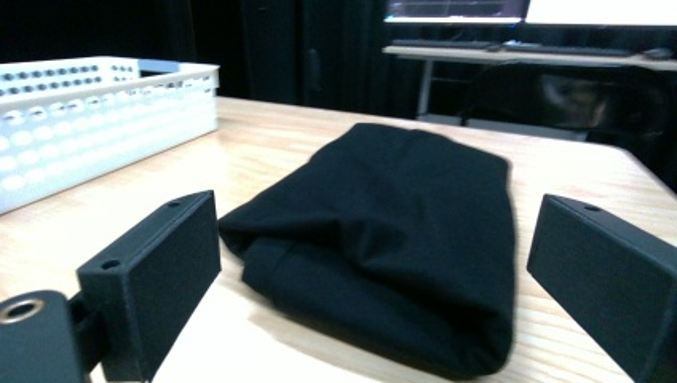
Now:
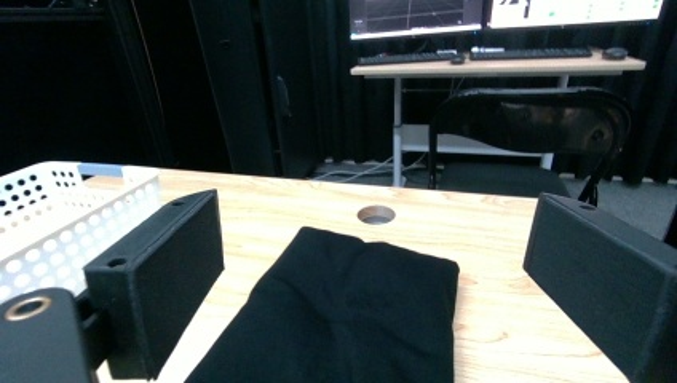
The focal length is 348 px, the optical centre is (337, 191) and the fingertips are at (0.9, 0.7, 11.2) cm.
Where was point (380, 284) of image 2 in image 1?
[438, 160]
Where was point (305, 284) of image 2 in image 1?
[365, 155]
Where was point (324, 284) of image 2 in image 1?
[384, 156]
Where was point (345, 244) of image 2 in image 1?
[401, 132]
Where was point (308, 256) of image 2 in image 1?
[367, 136]
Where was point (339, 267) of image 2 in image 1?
[397, 145]
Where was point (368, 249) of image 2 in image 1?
[424, 136]
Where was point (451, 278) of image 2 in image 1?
[503, 170]
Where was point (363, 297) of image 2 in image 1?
[421, 168]
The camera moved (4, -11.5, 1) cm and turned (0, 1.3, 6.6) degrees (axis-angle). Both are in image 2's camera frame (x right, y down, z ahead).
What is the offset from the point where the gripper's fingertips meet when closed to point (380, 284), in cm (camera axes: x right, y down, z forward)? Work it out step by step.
In image 1: (438, 160)
Lens distortion: small
Without the rotation = (438, 160) rotated by (0, -1.3, -6.6) degrees = (425, 149)
Parallax in y = 149 - 284 = -135 px
Pixels from centre = 149 - 191 = -42 px
Depth = (focal length * move down - pixels from centre * move ahead) / parallax = (348 * (-11.5) - (-42) * 1) / (-135) = (-4002 - (-42)) / (-135) = -3960 / (-135) = 29.3 cm
Right of the camera = (x - centre x) * depth / focal length = (380 - 337) * 29.3 / 348 = 3.6 cm
Down from the camera = (y - centre y) * depth / focal length = (284 - 191) * 29.3 / 348 = 7.8 cm
Offset = (right, down, depth) - fingertips = (3.6, 7.8, 29.3) - (0.9, 0.7, 11.2) = (2.7, 7.1, 18.1) cm
Between the fingers? no
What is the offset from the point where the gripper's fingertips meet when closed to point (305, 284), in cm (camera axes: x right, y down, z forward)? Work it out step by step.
In image 1: (365, 155)
Lens distortion: small
Without the rotation = (365, 155) rotated by (0, -1.3, -6.6) degrees = (353, 153)
Parallax in y = 153 - 284 = -131 px
Pixels from centre = 153 - 191 = -38 px
Depth = (focal length * move down - pixels from centre * move ahead) / parallax = (348 * (-11.5) - (-38) * 1) / (-131) = (-4002 - (-38)) / (-131) = -3964 / (-131) = 30.3 cm
Right of the camera = (x - centre x) * depth / focal length = (305 - 337) * 30.3 / 348 = -2.8 cm
Down from the camera = (y - centre y) * depth / focal length = (284 - 191) * 30.3 / 348 = 8.1 cm
Offset = (right, down, depth) - fingertips = (-2.8, 8.1, 30.3) - (0.9, 0.7, 11.2) = (-3.7, 7.4, 19.1) cm
Between the fingers? no
